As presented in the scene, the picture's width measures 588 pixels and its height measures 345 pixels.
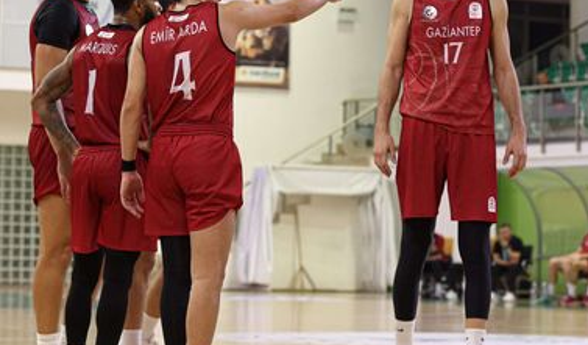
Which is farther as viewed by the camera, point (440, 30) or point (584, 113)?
point (584, 113)

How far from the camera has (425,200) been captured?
714 cm

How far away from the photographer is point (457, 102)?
7174 mm

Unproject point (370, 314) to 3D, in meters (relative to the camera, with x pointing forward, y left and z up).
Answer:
(18.62, -0.93, -1.73)

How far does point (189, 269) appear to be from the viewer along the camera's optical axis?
6.30 meters

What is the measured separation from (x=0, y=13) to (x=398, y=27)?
23.4 meters

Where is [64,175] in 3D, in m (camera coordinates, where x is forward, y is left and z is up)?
(6.75, 1.02, -0.01)

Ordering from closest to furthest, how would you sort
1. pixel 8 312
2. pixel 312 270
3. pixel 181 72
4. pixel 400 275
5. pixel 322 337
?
pixel 181 72 → pixel 400 275 → pixel 322 337 → pixel 8 312 → pixel 312 270

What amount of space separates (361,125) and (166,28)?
87.1 feet

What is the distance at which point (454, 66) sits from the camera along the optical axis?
722 centimetres

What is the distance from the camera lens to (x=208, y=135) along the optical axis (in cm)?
620

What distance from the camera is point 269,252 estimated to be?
30.4 m

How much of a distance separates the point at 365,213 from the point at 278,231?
1883 millimetres

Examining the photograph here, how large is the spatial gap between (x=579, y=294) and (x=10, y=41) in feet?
39.6

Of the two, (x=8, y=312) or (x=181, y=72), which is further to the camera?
(x=8, y=312)

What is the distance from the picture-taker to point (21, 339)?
11179 millimetres

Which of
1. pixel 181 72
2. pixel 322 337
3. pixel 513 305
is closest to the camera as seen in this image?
pixel 181 72

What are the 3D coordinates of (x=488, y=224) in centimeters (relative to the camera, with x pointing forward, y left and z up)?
(716, -91, -24)

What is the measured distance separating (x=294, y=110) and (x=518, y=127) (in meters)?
25.9

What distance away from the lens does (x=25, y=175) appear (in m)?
30.8

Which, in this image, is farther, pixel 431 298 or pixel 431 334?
pixel 431 298

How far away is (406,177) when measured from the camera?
7.22 meters

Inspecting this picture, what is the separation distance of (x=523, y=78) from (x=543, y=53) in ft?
2.27
